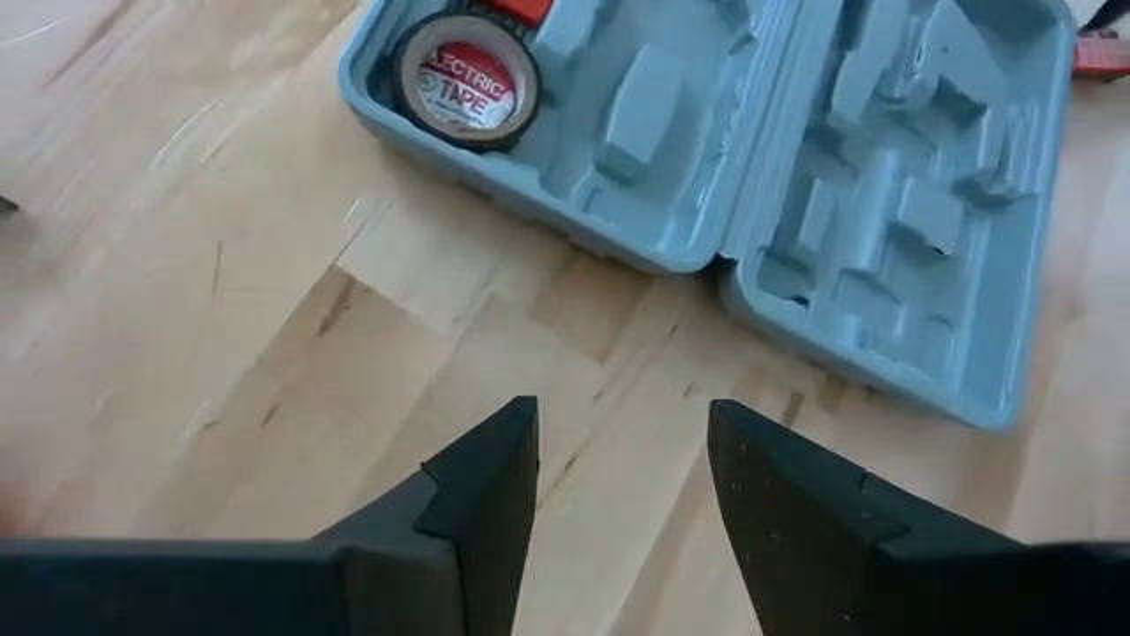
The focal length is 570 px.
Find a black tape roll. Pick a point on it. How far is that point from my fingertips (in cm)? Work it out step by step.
Where the fingertips would meet: pixel (622, 423), depth ≈ 11.0 cm
Black tape roll: pixel (484, 138), depth ≈ 16.7 cm
Forward = object depth - fingertip depth = 16.7 - 11.0 = 5.7 cm
Right of the fingertips ≈ -3.5 cm
Down from the fingertips ≈ -7.3 cm
Straight-line distance = √(forward² + right² + down²) = √(5.7² + (-3.5)² + (-7.3)²) = 9.9 cm
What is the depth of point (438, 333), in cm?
17.3
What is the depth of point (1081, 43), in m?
0.279
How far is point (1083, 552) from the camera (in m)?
0.036
